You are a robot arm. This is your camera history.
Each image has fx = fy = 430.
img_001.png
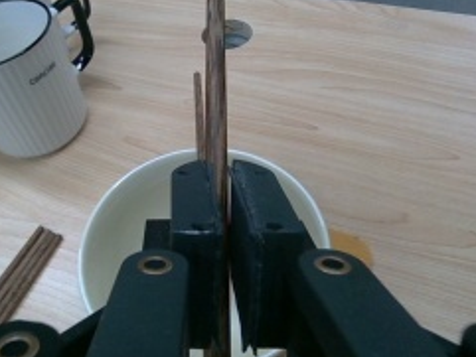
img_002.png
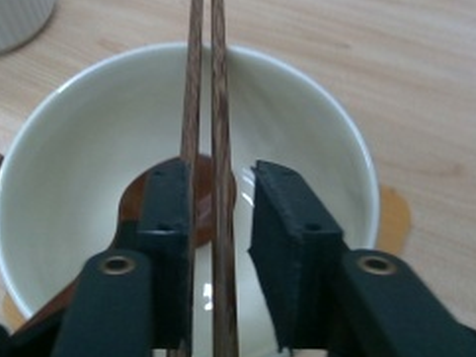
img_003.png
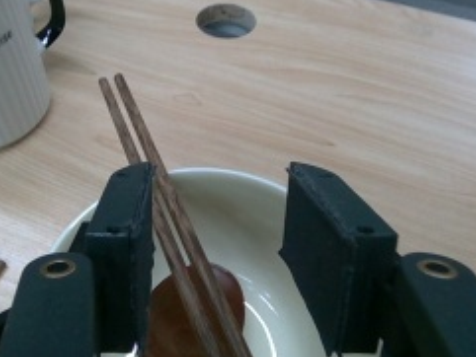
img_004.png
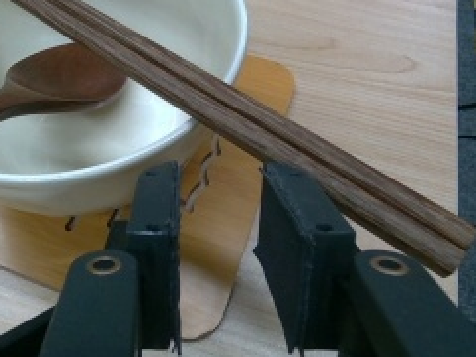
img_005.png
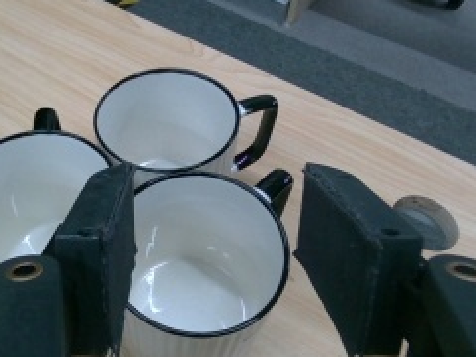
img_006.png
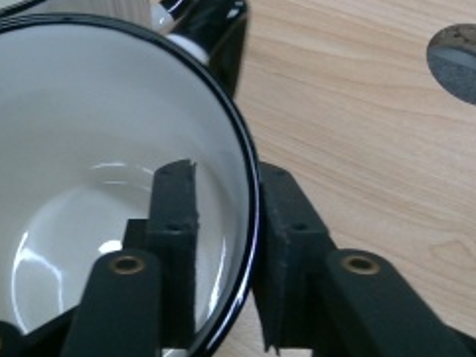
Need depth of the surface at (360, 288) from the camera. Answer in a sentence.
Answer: The picture puts the surface at (360, 288) at a depth of 0.066 metres.
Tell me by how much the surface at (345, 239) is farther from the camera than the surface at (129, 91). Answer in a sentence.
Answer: With the surface at (129, 91) set to zero depth, the surface at (345, 239) sits at 0.086 metres.
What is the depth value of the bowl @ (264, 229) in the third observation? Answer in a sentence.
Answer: The picture puts the bowl @ (264, 229) in the third observation at a depth of 0.188 metres.
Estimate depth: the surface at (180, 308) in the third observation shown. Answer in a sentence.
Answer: The surface at (180, 308) in the third observation shown sits 0.177 metres from the camera.
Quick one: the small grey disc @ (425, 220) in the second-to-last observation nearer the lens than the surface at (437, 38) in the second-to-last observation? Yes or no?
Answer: Yes
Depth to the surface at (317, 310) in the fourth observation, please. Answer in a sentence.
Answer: Looking through the camera, the surface at (317, 310) in the fourth observation is about 0.079 metres away.
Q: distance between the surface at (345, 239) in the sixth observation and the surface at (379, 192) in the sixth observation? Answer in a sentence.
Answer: Going straight from the surface at (345, 239) in the sixth observation to the surface at (379, 192) in the sixth observation covers 0.027 metres.
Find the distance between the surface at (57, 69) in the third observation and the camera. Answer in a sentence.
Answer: From the look of it, the surface at (57, 69) in the third observation is 0.305 metres from the camera.
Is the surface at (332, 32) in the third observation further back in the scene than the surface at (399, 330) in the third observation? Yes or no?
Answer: Yes
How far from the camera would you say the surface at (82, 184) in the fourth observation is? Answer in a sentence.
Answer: The camera sees the surface at (82, 184) in the fourth observation at a depth of 0.107 metres.
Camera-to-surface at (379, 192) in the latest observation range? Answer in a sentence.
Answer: The camera depth at the surface at (379, 192) in the latest observation is 0.190 metres.
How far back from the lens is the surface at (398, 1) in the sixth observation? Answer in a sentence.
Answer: The camera depth at the surface at (398, 1) in the sixth observation is 0.233 metres.
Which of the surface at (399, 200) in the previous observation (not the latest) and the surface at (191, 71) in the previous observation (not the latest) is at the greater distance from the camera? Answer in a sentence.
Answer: Depth comparison of the surface at (399, 200) in the previous observation (not the latest) and the surface at (191, 71) in the previous observation (not the latest): the farther is the surface at (399, 200) in the previous observation (not the latest).
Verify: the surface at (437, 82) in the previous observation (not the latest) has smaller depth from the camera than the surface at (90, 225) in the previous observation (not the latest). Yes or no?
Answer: No
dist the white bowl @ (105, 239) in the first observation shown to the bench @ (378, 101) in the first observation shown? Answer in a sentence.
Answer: The distance of the white bowl @ (105, 239) in the first observation shown from the bench @ (378, 101) in the first observation shown is about 0.244 metres.
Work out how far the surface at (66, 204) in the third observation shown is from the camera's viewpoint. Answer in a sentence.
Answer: Seen from the camera, the surface at (66, 204) in the third observation shown lies at a depth of 0.239 metres.
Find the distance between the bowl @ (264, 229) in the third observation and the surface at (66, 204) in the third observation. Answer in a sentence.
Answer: From the bowl @ (264, 229) in the third observation to the surface at (66, 204) in the third observation it is 0.122 metres.
